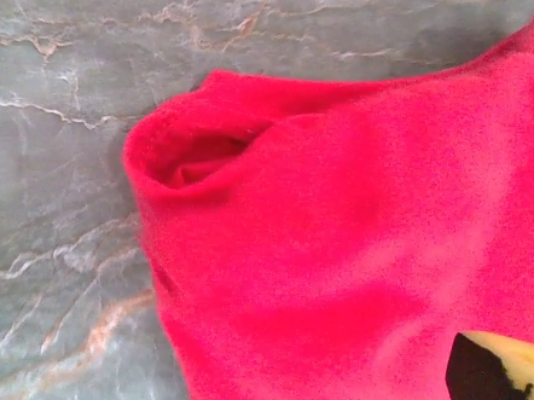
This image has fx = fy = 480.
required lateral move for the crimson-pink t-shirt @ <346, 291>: Right
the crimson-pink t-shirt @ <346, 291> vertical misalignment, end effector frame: 0.020 metres down
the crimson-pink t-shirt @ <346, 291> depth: 0.143 metres
